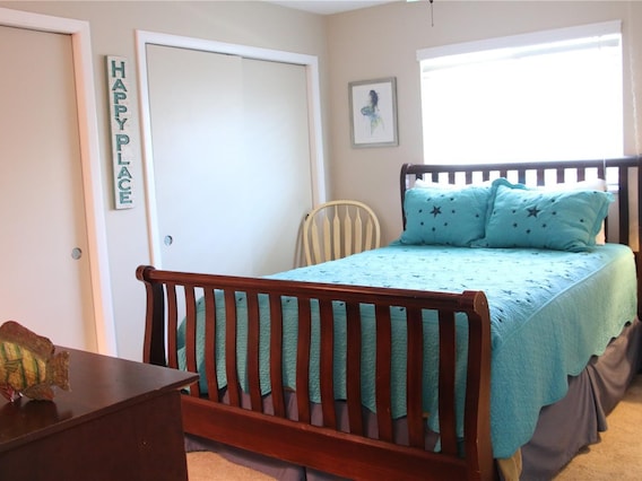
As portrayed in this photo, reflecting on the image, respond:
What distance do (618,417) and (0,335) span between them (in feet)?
8.94

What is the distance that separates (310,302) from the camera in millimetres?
2312

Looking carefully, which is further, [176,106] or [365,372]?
[176,106]

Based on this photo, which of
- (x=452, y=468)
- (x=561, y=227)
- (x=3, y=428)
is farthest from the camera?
(x=561, y=227)

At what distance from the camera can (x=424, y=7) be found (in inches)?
165

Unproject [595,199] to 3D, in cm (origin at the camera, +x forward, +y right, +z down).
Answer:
(336, 138, -21)

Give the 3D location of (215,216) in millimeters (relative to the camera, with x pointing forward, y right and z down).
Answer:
(3914, -612, -141)

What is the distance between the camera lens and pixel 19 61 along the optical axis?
2971mm

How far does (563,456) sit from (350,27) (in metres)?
3.15

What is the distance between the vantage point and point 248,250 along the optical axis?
4154 mm

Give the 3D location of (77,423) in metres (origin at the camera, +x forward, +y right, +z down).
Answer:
(1.06, -0.38, 0.29)

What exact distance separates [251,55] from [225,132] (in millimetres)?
540

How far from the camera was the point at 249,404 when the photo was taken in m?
2.54

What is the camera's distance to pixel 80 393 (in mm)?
1143

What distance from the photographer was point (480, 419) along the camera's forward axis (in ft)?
6.27

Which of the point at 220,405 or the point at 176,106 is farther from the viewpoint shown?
the point at 176,106

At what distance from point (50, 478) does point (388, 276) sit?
1.97 metres

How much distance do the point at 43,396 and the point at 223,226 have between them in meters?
2.88

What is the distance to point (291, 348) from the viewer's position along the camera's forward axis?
2.39 meters

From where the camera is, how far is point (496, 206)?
360 cm

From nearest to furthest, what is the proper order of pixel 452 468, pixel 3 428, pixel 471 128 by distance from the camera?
1. pixel 3 428
2. pixel 452 468
3. pixel 471 128

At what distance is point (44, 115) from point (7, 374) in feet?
7.39

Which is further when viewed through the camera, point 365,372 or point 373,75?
point 373,75
